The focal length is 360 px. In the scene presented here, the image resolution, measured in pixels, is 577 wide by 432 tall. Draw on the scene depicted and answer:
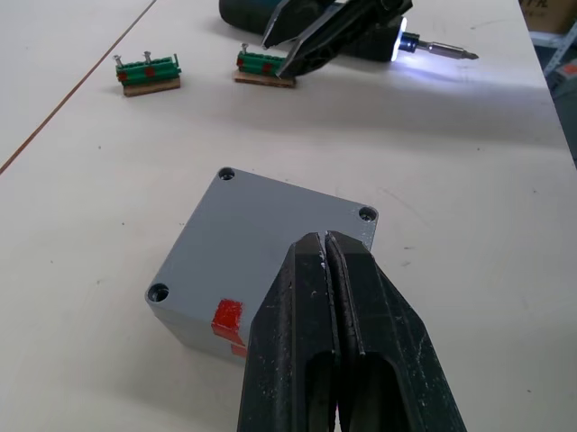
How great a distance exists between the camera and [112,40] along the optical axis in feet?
1.036

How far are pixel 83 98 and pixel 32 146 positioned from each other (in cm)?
5.5

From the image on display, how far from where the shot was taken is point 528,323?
187mm

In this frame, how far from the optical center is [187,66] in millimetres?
300

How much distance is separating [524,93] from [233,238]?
0.313 metres

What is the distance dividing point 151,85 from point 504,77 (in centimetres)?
31.4

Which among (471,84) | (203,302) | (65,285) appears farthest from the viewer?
(471,84)

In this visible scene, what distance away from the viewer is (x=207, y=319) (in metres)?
0.124

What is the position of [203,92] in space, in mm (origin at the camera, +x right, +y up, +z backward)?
(-67, 97, -282)

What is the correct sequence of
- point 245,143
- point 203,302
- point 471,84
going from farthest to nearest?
point 471,84, point 245,143, point 203,302

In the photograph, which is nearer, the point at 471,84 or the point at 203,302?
the point at 203,302

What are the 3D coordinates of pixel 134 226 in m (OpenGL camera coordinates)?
(-0.090, -0.007, -0.208)

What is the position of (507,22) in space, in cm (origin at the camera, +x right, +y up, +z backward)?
(24.5, 21.3, -38.9)

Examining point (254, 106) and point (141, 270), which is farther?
point (254, 106)

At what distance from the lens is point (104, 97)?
272 millimetres

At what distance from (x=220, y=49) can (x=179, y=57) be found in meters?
0.037

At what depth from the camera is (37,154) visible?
23.6 cm

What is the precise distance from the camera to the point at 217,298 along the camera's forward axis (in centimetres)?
12.9

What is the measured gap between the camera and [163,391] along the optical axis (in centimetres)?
15.8

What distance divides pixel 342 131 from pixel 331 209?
0.127 meters

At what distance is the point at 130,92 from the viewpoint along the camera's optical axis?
0.269 m

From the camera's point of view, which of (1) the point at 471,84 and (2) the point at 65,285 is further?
(1) the point at 471,84

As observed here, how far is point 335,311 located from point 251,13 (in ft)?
1.042
